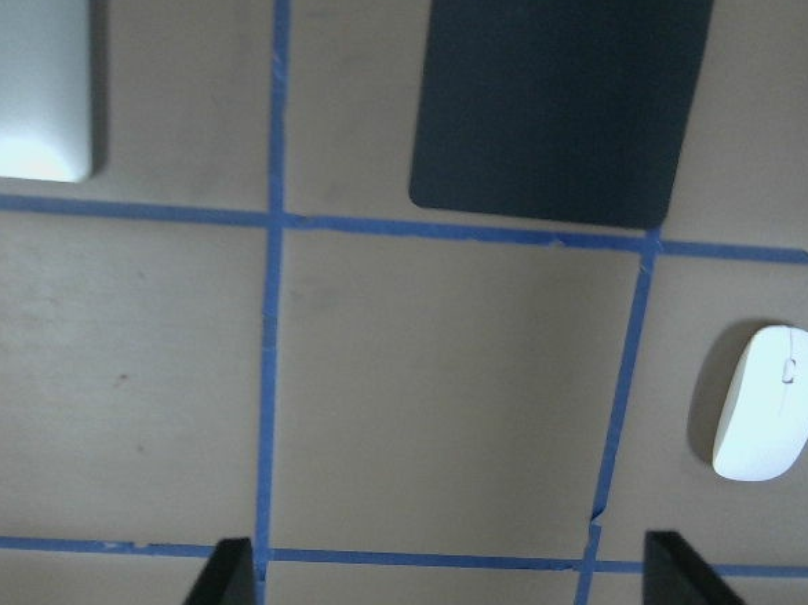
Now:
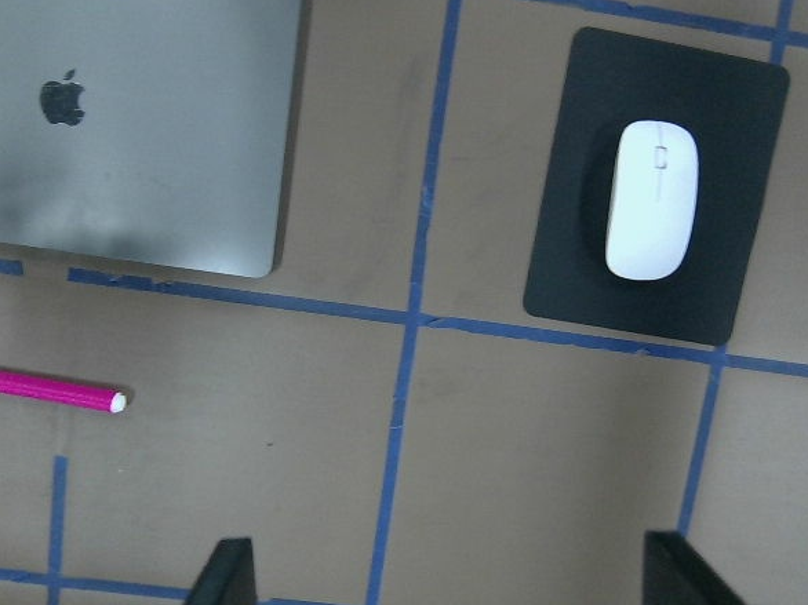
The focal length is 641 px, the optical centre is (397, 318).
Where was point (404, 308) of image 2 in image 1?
[264, 207]
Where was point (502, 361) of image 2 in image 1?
[389, 265]
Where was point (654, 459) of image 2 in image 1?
[576, 369]
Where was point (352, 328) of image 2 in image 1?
[203, 235]
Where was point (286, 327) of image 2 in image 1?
[122, 238]
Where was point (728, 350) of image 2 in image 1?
[662, 235]
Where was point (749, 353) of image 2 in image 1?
[687, 237]
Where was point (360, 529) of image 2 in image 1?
[243, 466]
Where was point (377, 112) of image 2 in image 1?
out of view
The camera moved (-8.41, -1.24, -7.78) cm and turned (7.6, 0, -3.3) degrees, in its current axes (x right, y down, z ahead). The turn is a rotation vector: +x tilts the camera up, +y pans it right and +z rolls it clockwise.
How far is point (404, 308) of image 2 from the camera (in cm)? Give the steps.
Same point in image 1: (264, 207)
Lens distortion: small
Without the rotation = (264, 207) rotated by (-7.6, 0, 3.3) degrees = (270, 286)
Shift in x = 270 - 404 = -134 px
Pixels from centre = 270 - 397 = -127 px
Depth = (focal length * move right - pixels from centre * move ahead) / shift = (641 * (-8.41) - (-127) * (-7.78)) / (-134) = (-5390.81 - 988.06) / (-134) = -6378.87 / (-134) = 47.6 cm
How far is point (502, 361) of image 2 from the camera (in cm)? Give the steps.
Same point in image 1: (389, 265)
Lens distortion: small
Without the rotation = (389, 265) rotated by (-7.6, 0, 3.3) degrees = (390, 350)
Shift in x = 390 - 502 = -112 px
Pixels from centre = 390 - 397 = -7 px
Depth = (focal length * move right - pixels from centre * move ahead) / shift = (641 * (-8.41) - (-7) * (-7.78)) / (-112) = (-5390.81 - 54.46) / (-112) = -5445.27 / (-112) = 48.6 cm
